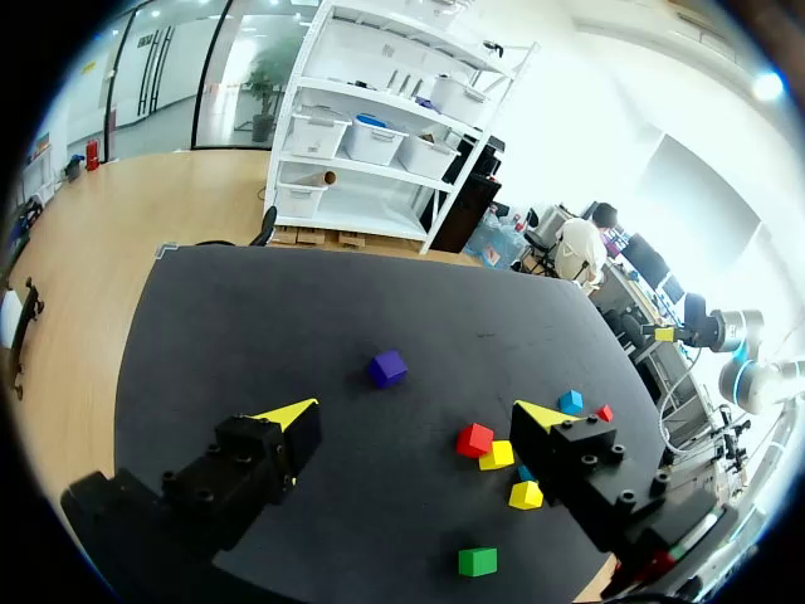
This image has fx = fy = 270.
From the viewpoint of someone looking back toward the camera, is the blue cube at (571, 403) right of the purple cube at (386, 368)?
no
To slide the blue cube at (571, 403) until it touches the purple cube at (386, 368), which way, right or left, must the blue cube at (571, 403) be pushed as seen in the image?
left
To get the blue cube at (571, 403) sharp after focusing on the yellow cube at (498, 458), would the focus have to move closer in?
no
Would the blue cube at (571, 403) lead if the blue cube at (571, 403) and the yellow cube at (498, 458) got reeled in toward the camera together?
no
